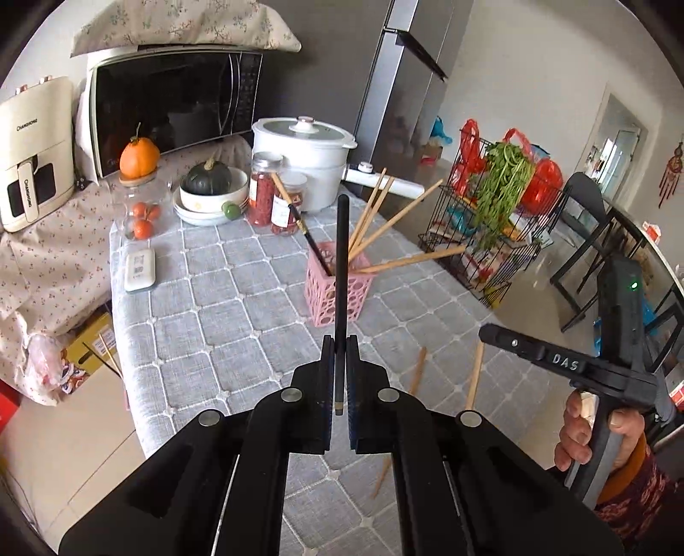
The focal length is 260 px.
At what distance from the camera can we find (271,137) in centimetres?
45.7

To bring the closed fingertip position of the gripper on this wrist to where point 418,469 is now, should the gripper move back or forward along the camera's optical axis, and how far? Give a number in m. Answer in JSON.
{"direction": "back", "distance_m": 0.082}

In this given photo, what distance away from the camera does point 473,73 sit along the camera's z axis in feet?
6.006

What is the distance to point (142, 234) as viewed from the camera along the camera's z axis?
405mm

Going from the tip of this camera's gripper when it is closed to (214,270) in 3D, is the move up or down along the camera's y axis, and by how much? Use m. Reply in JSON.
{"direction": "up", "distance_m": 0.050}

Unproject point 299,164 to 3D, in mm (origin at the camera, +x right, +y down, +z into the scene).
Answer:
(-84, -233, 491)

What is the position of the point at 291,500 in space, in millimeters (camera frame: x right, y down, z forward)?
(-53, 232, 201)

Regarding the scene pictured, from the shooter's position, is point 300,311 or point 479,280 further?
point 479,280

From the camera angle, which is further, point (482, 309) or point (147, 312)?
point (482, 309)

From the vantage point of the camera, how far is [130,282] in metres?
0.322

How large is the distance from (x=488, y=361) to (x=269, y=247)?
0.450 m

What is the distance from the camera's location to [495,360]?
1.283 ft

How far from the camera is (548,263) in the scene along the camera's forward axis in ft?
5.319

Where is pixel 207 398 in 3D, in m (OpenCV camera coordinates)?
(-0.161, 0.143, 0.264)

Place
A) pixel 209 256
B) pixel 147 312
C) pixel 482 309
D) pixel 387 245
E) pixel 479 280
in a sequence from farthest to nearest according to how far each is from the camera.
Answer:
pixel 479 280, pixel 387 245, pixel 482 309, pixel 209 256, pixel 147 312

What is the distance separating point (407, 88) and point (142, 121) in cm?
75.1

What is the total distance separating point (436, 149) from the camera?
236.0 centimetres

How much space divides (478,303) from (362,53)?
727 millimetres

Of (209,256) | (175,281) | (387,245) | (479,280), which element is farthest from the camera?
(479,280)

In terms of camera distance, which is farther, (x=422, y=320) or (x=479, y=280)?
(x=479, y=280)

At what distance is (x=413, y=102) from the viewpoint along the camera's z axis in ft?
2.529

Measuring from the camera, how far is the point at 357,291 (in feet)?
1.180

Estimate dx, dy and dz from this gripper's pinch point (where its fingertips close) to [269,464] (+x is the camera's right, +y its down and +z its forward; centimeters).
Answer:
(-1.7, 0.9, -8.1)

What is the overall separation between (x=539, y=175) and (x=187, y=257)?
2.639 feet

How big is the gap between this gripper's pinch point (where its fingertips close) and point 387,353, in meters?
0.266

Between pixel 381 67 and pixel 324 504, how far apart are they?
35.47 inches

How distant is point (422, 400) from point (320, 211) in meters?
0.472
